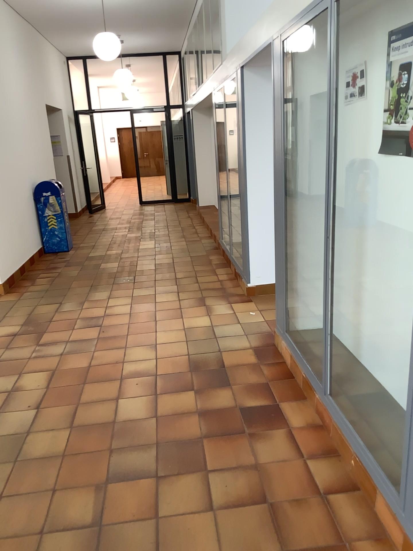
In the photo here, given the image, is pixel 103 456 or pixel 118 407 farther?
pixel 118 407

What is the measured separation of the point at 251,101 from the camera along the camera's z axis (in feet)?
13.7

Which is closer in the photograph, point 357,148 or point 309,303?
point 357,148

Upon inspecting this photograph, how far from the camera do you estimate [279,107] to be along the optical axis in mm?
2959

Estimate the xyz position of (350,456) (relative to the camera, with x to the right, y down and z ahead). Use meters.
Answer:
(0.70, 0.90, 2.20)

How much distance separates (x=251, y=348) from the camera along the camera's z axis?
3.53 meters

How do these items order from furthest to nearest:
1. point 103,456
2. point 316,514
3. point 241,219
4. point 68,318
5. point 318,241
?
point 241,219 → point 68,318 → point 318,241 → point 103,456 → point 316,514

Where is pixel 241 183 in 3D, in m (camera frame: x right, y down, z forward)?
(0.34, -0.84, 4.45)

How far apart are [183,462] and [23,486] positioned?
78 centimetres

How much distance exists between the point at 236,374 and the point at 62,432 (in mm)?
1184

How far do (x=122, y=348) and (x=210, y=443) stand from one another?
141 centimetres

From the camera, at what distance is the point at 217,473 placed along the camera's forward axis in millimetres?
2232

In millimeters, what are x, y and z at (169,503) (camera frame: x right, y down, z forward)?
(-161, 1061, 2072)

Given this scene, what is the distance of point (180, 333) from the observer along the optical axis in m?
3.87

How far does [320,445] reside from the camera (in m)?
2.38

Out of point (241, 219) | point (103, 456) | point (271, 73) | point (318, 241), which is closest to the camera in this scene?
point (103, 456)

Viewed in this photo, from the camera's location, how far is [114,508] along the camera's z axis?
2.07m

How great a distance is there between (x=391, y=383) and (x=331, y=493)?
29.6 inches

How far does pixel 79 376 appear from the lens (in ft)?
10.6

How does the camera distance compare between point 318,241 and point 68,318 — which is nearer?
point 318,241

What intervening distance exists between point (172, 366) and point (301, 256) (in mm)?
1243

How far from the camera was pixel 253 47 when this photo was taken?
11.0ft

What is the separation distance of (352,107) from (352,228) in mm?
744
